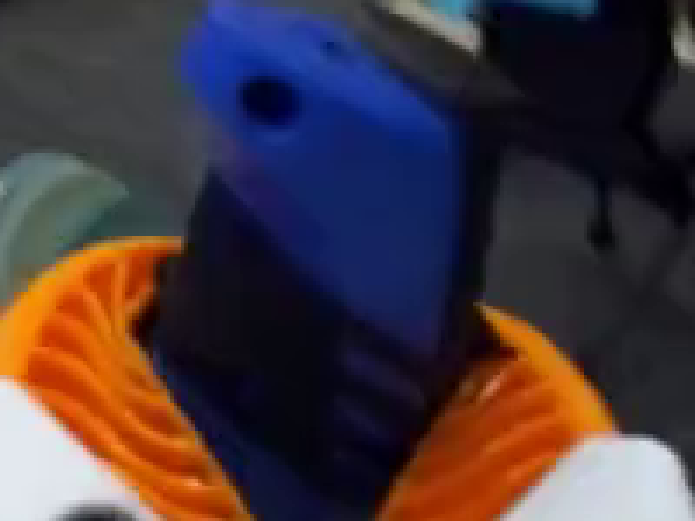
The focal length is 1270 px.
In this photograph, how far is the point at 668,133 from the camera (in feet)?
7.566

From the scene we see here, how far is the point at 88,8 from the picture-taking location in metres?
4.157

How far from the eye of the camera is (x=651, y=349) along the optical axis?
2.551 m

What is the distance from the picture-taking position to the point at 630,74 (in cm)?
212.1

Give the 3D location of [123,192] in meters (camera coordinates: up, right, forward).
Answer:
(0.046, -0.151, 0.845)

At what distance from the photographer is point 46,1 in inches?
165.37

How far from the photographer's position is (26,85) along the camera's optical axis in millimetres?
3563

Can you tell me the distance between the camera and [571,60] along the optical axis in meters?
2.153

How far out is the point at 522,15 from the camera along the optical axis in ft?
6.919

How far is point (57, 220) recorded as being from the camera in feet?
2.648
